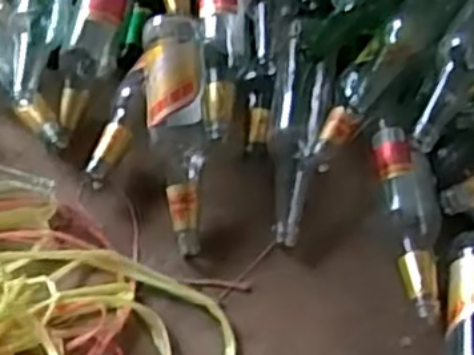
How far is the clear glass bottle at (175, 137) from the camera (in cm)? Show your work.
Opposite edges: (176, 14), (185, 259)
True size ≈ 26.9 cm
Size in the image = √((185 - 176)² + (259 - 14)²) = 245 px
Focal length ≈ 830 px
Distance = focal length × true size / size in the image = 830 × 26.9 / 245 = 91.1 cm
